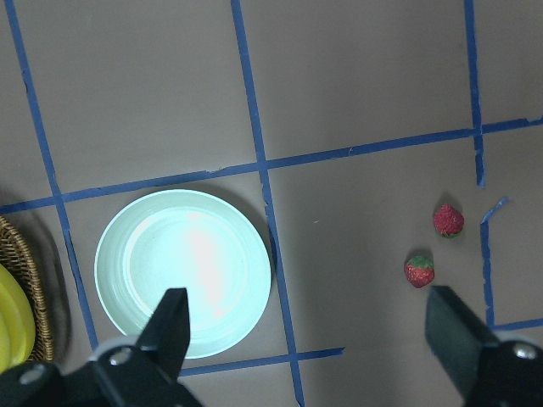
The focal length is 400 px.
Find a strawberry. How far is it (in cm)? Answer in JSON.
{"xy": [417, 269], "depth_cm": 43.6}
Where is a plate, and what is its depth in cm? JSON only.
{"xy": [176, 237], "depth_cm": 45.5}
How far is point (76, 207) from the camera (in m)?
0.456
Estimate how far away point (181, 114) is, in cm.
43.4
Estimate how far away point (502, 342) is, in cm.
10.8
